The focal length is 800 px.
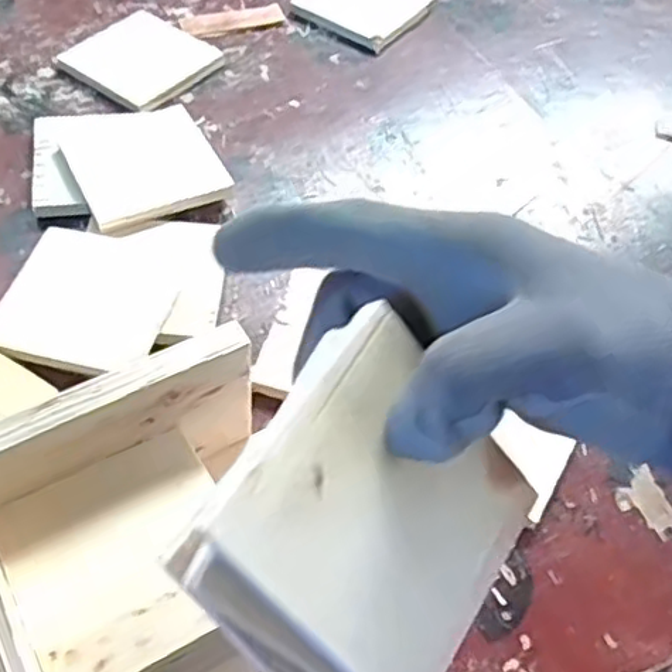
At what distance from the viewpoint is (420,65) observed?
24.97 inches

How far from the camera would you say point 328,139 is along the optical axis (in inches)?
22.79

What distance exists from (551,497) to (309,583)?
22.7 cm

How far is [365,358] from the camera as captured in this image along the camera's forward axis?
240 millimetres

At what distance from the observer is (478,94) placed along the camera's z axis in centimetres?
62.1

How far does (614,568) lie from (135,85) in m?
0.452

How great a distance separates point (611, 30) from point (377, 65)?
21.8 centimetres

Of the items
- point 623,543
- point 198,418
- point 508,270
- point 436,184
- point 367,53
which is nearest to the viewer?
point 508,270

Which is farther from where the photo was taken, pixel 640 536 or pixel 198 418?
pixel 640 536

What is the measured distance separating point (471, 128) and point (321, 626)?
1.493 feet

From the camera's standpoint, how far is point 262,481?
21.4 centimetres

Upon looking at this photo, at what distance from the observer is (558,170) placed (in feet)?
1.866

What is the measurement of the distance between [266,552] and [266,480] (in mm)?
19

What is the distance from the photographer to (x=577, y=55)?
26.15 inches

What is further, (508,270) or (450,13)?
(450,13)

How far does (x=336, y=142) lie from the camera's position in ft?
1.896

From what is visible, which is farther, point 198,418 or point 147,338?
point 147,338

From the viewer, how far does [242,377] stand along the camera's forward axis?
1.192 ft

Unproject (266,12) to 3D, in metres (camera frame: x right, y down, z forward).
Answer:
(-0.058, -0.268, 0.663)

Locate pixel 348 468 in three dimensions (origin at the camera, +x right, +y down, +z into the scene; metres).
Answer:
(0.004, 0.039, 0.232)

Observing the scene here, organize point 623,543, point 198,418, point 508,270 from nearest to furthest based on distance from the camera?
point 508,270 < point 198,418 < point 623,543

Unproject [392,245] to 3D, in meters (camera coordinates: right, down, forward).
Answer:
(0.018, -0.029, 0.257)

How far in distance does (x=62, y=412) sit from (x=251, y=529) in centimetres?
14.3
